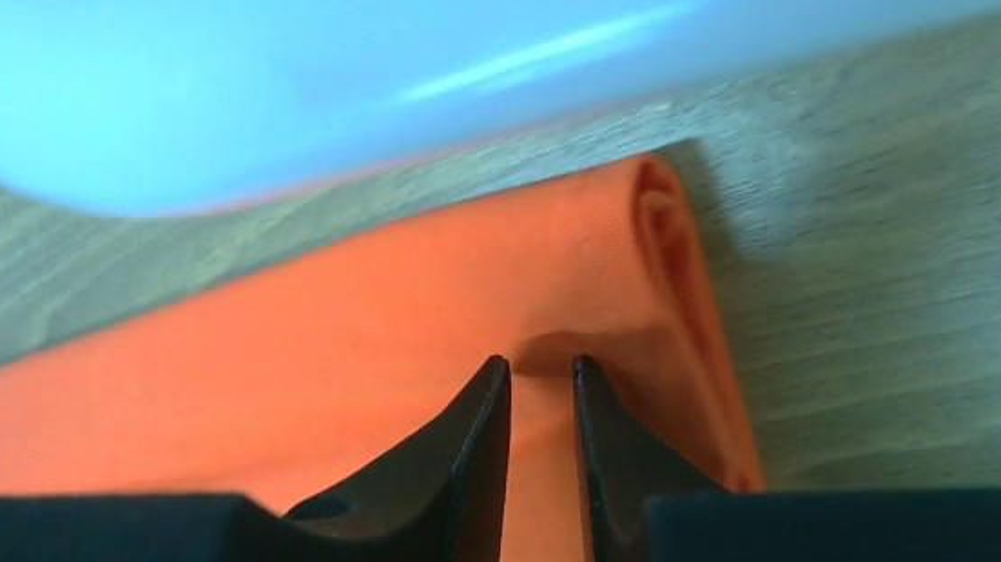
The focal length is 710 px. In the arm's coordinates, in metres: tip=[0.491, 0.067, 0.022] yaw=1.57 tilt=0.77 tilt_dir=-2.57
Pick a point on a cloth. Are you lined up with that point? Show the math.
Cloth: pixel (267, 385)
Going straight down, the gripper lands at: (541, 372)
Error right in the picture ≈ -0.089 m
Error up in the picture ≈ -0.020 m
Picture right, in the arm's axes = (cos(yaw), sin(yaw)) = (cos(1.57), sin(1.57)) = (0.001, 1.000)
Picture up, in the arm's axes = (-sin(yaw), cos(yaw)) = (-1.000, 0.001)
Move = error right · picture right + error up · picture up = -0.089 · (0.001, 1.000) + (-0.020) · (-1.000, 0.001) = (0.020, -0.089) m
New position = tip + move = (0.491, 0.067) + (0.020, -0.089) = (0.511, -0.022) m
Length of the move = √(0.020² + (-0.089)²) = 0.091 m
Lined up (within 0.02 m)? 0.091 ≥ 0.02, so no
